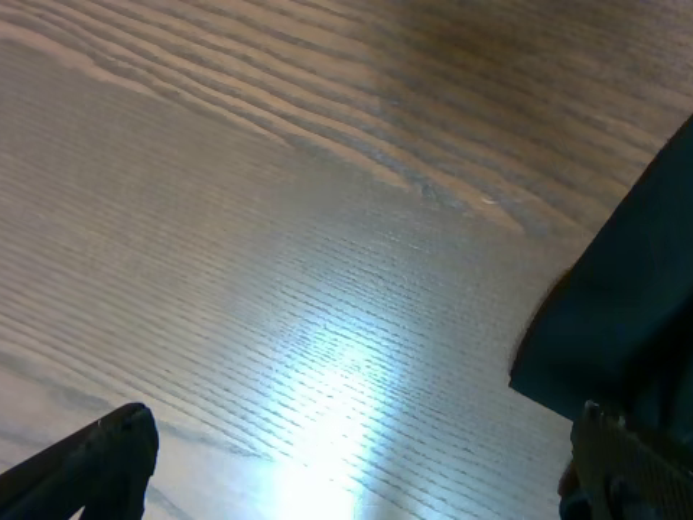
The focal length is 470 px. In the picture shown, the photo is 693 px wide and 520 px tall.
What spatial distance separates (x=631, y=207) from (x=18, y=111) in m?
0.357

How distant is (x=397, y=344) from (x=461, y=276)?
0.173 feet

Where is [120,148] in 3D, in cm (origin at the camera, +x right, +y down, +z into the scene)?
(-13.3, -6.6, 28.1)

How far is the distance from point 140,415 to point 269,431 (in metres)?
0.209

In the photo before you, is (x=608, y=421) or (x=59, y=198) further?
(x=59, y=198)

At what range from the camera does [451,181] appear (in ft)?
0.826

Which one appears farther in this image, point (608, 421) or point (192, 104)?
point (192, 104)

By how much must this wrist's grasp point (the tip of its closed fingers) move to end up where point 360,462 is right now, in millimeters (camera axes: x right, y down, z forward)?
(5, 88, 185)

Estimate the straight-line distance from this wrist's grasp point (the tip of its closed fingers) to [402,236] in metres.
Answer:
0.173

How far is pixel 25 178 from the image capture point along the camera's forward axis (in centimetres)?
29.4

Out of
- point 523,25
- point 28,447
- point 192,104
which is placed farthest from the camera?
point 28,447

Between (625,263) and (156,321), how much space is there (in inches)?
10.67

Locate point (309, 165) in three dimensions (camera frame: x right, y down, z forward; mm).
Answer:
(-20, -53, 264)

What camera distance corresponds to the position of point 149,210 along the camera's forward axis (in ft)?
0.929

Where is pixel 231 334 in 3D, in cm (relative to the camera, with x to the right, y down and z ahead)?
(-6.8, 4.5, 28.4)

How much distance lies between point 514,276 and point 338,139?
4.81 inches

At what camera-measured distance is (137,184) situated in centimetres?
28.2

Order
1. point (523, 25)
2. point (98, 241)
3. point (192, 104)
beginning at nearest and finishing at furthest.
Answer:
1. point (523, 25)
2. point (192, 104)
3. point (98, 241)

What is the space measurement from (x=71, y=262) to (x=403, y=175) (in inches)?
8.29

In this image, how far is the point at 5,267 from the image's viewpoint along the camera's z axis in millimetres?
304

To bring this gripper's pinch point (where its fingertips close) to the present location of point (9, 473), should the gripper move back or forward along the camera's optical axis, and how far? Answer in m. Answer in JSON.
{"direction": "back", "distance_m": 0.029}

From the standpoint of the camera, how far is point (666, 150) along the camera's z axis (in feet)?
0.760

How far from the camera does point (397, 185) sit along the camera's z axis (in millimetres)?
257

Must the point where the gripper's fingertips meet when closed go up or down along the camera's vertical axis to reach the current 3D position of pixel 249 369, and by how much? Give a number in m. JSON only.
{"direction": "down", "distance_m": 0.032}

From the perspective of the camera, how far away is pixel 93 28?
0.904ft

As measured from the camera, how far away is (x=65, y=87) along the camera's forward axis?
0.927 feet

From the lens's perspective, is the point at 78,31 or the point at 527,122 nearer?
the point at 527,122
